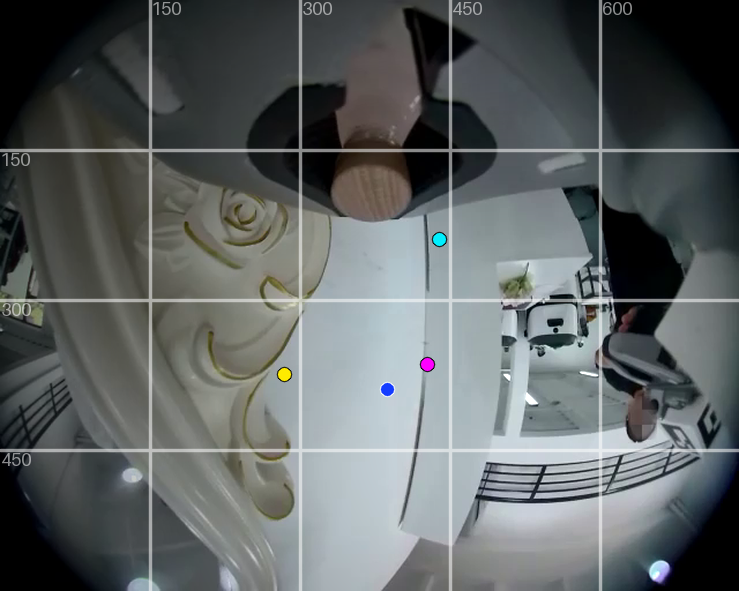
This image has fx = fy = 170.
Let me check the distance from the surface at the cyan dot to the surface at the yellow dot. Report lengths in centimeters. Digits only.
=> 67.0
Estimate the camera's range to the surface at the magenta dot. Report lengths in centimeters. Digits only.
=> 56.1
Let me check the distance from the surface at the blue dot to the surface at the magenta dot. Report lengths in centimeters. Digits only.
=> 27.8
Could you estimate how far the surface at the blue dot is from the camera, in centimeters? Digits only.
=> 33.9
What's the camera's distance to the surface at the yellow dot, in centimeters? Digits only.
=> 15.5
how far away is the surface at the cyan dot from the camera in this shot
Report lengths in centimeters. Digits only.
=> 63.3
